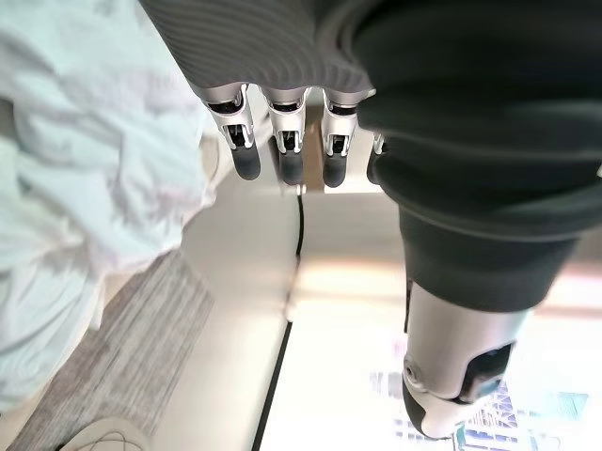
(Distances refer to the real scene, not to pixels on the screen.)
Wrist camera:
Please give distance of the spot at pixel <203, 327> from the spot at pixel <378, 427>. about 1.267 meters
Estimate depth: the spot at pixel <304, 325>. about 2.341 meters
I'd like the distance from the camera to the spot at pixel <107, 199>. about 0.279 meters
Would you say the spot at pixel <203, 327> lies more than 3 meters from where the camera is? Return a boolean. false
Work out how far the spot at pixel <73, 119> is from the camera's viewpoint. about 0.248 meters
Measure how far the spot at pixel <73, 119> and the spot at pixel <107, 199> are from each other. about 0.071 meters
Depth-wise, how much farther is the spot at pixel <378, 427> than the spot at pixel <92, 24>? about 1.528 meters
Is the spot at pixel <435, 334> more distant from the camera than 0.1 meters? Return a boolean. false
